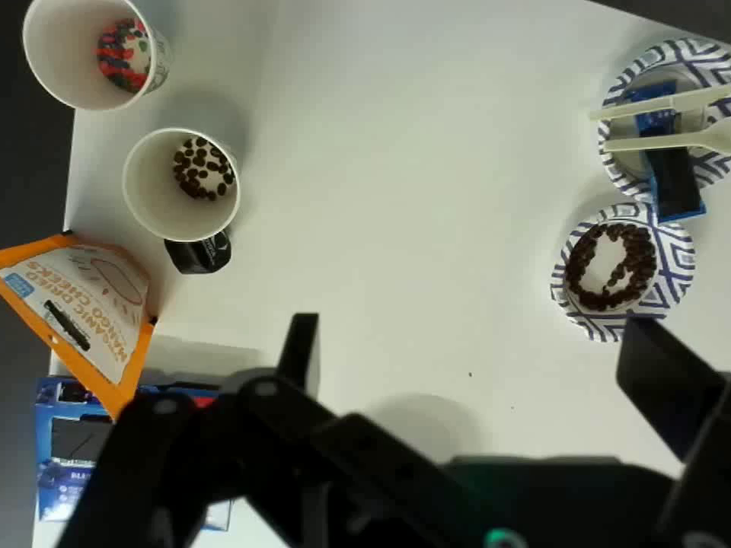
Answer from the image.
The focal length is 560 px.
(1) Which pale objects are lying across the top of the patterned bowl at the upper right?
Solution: Two pale utensils are lying across the top of that bowl.
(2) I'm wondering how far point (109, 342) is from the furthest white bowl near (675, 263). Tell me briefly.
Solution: Somewhere around 0.545 m.
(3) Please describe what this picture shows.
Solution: The picture shows a white table holding paper cups, patterned bowls and packaged goods, with dark gripper parts visible along the lower edge.
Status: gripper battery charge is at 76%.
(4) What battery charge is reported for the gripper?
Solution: 76%
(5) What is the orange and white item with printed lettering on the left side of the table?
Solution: It is a package of dried mango cheeks.
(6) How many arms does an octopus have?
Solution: An octopus has eight arms.
